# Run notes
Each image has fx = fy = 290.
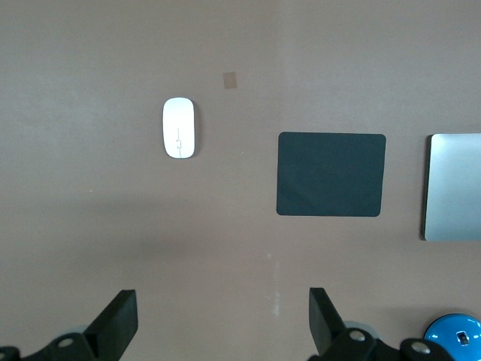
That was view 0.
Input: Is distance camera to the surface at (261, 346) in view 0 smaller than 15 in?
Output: No.
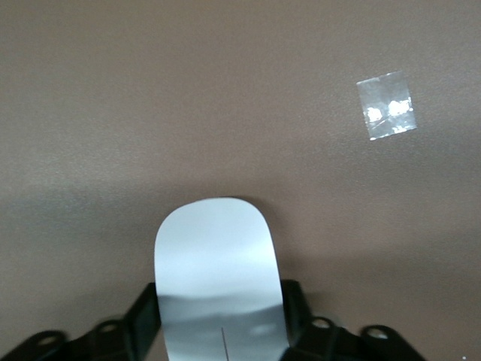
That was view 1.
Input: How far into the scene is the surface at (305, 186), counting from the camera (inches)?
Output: Roughly 5.7 in.
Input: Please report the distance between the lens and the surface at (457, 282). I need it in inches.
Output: Depth: 5.7 in.
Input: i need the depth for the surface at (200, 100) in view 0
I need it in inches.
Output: 21.4 in, roughly.
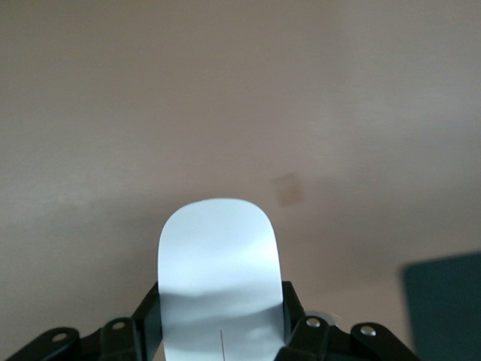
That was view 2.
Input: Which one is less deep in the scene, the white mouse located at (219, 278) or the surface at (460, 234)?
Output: That would be the white mouse located at (219, 278).
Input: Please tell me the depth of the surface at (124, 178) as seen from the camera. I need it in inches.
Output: Somewhere near 11.4 in.
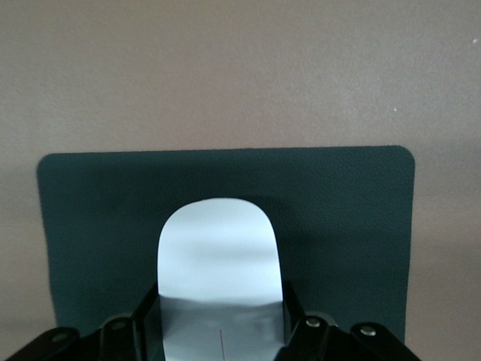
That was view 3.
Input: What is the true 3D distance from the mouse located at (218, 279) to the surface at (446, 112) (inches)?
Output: Straight line: 5.6 in.
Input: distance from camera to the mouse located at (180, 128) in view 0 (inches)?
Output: 21.5 in from the camera.
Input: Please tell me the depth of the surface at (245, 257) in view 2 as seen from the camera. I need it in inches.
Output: 5.5 in or so.
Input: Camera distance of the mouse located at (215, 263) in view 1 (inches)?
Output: The depth is 5.4 in.
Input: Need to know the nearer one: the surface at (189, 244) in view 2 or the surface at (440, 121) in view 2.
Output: The closer one is the surface at (189, 244) in view 2.
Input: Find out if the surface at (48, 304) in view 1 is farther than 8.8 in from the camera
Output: No.
